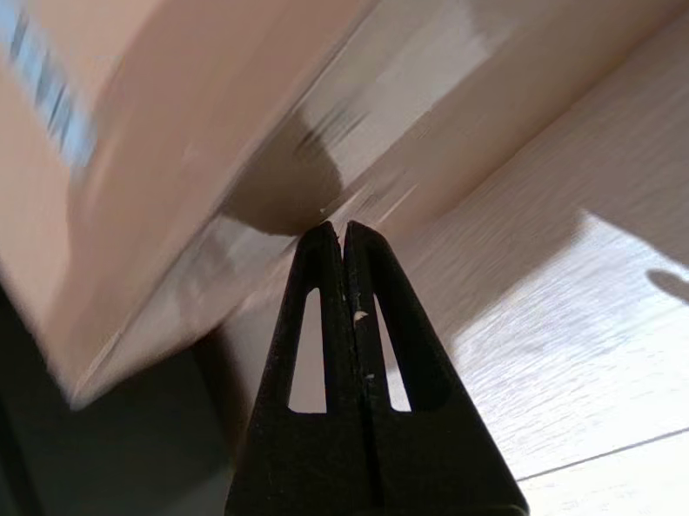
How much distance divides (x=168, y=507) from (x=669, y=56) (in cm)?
32.1

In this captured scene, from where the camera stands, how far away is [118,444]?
288mm

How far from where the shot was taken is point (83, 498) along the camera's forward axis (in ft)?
0.866

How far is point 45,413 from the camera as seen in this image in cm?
25.2

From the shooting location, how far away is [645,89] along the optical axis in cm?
20.4

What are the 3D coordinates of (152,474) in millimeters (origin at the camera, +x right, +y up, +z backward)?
(-108, -122, -305)

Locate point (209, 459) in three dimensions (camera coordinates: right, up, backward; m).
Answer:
(-0.086, -0.129, -0.348)

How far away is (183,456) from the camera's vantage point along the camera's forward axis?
1.081 feet

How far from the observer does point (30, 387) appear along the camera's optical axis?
0.247 meters

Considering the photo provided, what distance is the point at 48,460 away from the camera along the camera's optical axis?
249 millimetres

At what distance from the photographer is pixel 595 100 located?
21.4 centimetres

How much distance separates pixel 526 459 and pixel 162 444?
0.199m

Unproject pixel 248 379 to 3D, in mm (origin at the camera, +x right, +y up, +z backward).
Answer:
(-64, -80, -367)

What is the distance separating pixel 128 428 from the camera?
0.969ft
